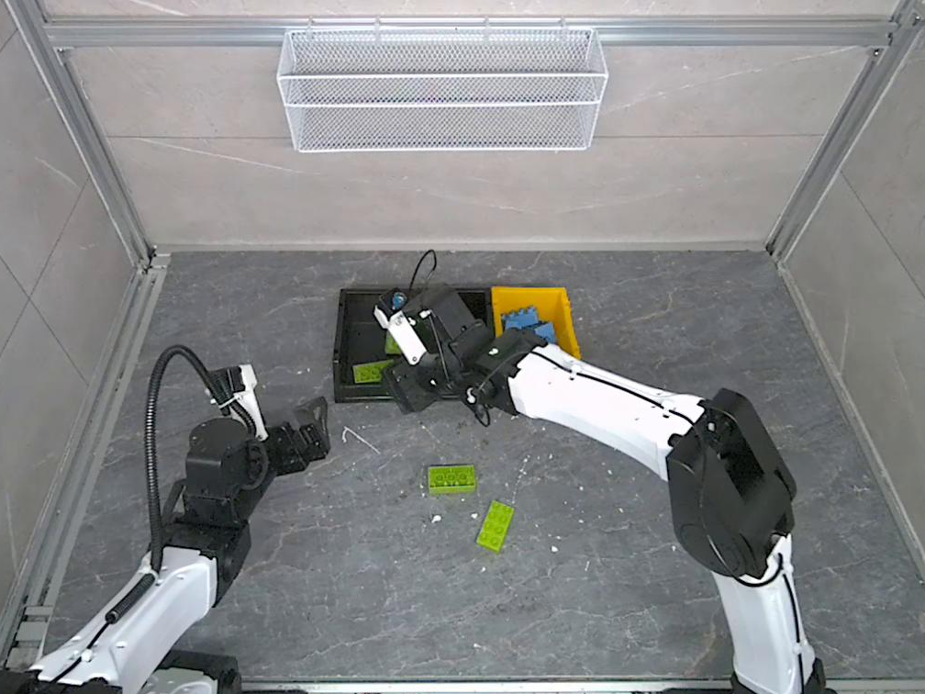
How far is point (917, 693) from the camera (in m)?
0.788
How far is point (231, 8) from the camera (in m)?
0.920
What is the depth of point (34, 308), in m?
0.947
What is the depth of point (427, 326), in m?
0.727
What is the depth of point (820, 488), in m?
0.943
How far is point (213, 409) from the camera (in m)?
1.021
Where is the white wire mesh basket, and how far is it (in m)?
(353, 105), 1.013 m
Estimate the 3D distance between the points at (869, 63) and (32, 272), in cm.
125.1
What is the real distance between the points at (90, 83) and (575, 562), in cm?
98.4
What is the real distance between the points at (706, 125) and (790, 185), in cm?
22.4
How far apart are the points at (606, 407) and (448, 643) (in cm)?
41.4
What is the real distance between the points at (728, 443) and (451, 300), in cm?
30.1
